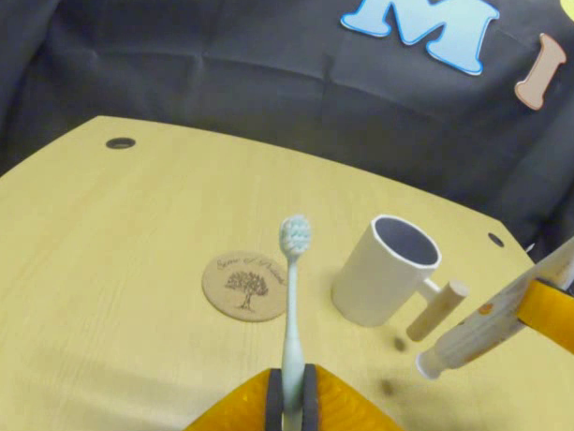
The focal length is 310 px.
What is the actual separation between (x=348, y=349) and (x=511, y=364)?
0.904ft

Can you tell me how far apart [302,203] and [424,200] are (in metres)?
0.373

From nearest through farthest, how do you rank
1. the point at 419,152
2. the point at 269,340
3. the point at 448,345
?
the point at 448,345 < the point at 269,340 < the point at 419,152

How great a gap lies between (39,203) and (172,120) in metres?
0.500

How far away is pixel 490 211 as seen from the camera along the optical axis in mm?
825

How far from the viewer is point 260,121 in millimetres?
727

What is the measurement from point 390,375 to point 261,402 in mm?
196

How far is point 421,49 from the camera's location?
592mm

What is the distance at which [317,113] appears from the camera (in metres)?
0.713

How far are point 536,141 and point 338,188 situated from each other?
0.716 meters

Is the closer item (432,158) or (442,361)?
(442,361)

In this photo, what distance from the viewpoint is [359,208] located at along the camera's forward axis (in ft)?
1.710

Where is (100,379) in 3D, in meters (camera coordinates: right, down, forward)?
(-0.137, 0.128, 0.153)

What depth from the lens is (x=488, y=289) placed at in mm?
428

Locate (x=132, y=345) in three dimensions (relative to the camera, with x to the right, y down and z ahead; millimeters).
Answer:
(-121, 109, 189)

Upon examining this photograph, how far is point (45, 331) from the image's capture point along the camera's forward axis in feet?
0.542

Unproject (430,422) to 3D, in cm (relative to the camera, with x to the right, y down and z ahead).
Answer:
(13.6, 21.4, 19.2)

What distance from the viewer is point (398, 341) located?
0.908 feet

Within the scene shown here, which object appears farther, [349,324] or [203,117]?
[203,117]

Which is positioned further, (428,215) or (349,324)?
(428,215)

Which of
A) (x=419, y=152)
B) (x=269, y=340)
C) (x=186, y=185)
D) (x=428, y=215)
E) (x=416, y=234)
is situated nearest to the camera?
(x=269, y=340)

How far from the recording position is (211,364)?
0.198 meters

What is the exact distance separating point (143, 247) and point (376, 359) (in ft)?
0.881
